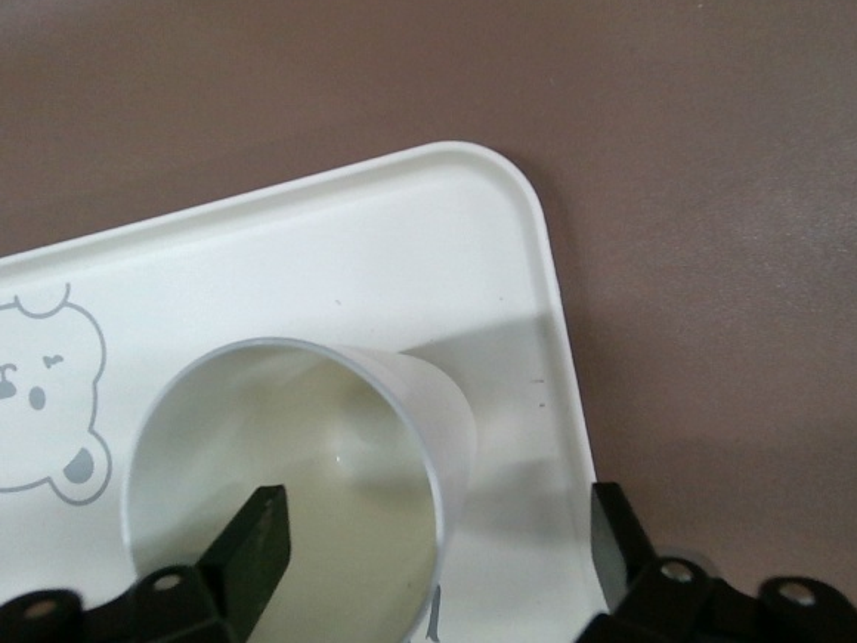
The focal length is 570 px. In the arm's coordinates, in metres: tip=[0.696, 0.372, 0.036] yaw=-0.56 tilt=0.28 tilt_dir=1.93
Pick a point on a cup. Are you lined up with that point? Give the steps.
Cup: pixel (365, 432)
Where the gripper would land: (460, 475)
Error right in the picture ≈ -0.037 m
Error up in the picture ≈ 0.011 m
Picture right, in the arm's axes = (cos(yaw), sin(yaw)) = (cos(-0.56), sin(-0.56)) = (0.847, -0.531)
Picture up, in the arm's axes = (-sin(yaw), cos(yaw)) = (0.531, 0.847)
Move = error right × picture right + error up × picture up = -0.037 × (0.847, -0.531) + 0.011 × (0.531, 0.847) = (-0.025, 0.029) m
Goal = tip + move = (0.696, 0.372) + (-0.025, 0.029) = (0.671, 0.401) m
Distance to move = √((-0.025)² + 0.029²) = 0.038 m
Lined up (within 0.02 m)? 0.038 ≥ 0.02, so no
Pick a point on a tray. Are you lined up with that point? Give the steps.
Tray: pixel (415, 252)
Where the gripper would land: (460, 475)
Error right in the picture ≈ -0.018 m
Error up in the picture ≈ 0.075 m
Picture right, in the arm's axes = (cos(yaw), sin(yaw)) = (cos(-0.56), sin(-0.56)) = (0.847, -0.531)
Picture up, in the arm's axes = (-sin(yaw), cos(yaw)) = (0.531, 0.847)
Move = error right × picture right + error up × picture up = -0.018 × (0.847, -0.531) + 0.075 × (0.531, 0.847) = (0.025, 0.073) m
Goal = tip + move = (0.696, 0.372) + (0.025, 0.073) = (0.721, 0.445) m
Distance to move = √(0.025² + 0.073²) = 0.077 m
Lined up (within 0.02 m)? 0.077 ≥ 0.02, so no
